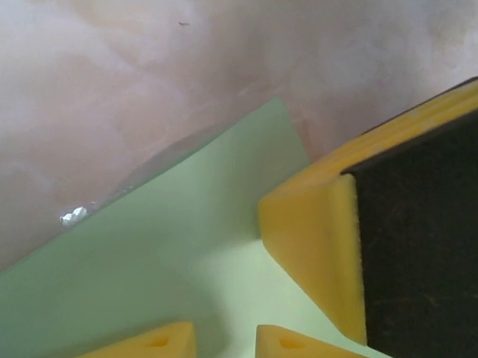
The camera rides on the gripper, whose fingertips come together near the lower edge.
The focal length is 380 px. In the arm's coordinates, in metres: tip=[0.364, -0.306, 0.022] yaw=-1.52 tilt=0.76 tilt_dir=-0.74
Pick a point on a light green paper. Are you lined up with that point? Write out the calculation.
Light green paper: pixel (173, 251)
Going straight down, the gripper lands at: (210, 335)
Offset right in the image ≈ -0.012 m
Offset up in the image ≈ 0.023 m
Image right, in the arm's axes = (cos(yaw), sin(yaw)) = (cos(-1.52), sin(-1.52)) = (0.051, -0.999)
Image up, in the arm's axes = (-sin(yaw), cos(yaw)) = (0.999, 0.051)
Move = offset right × image right + offset up × image up = -0.012 × (0.051, -0.999) + 0.023 × (0.999, 0.051) = (0.022, 0.013) m
Target = tip + move = (0.364, -0.306) + (0.022, 0.013) = (0.386, -0.293) m
Distance to move = √(0.022² + 0.013²) = 0.026 m
Lined up (within 0.02 m)? 0.026 ≥ 0.02, so no
